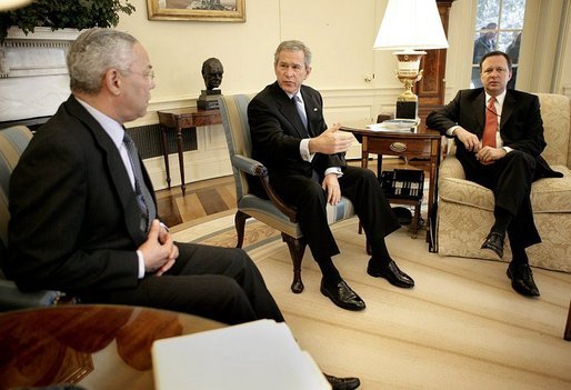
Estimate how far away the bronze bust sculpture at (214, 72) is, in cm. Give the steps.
Opposite edges: (212, 57), (212, 90)
Real size ≈ 28.3 cm
Size in pixels = 90 - 57 = 33 px
Focal length ≈ 440 px
Depth = focal length * real size / size in pixels = 440 * 28.3 / 33 = 377.3 cm
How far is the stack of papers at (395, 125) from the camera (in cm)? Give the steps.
Opposite edges: (367, 125), (417, 127)
Real size ≈ 30.1 cm
Size in pixels = sqrt((417 - 367)^2 + (127 - 125)^2) = 50 px
Depth = focal length * real size / size in pixels = 440 * 30.1 / 50 = 264.9 cm
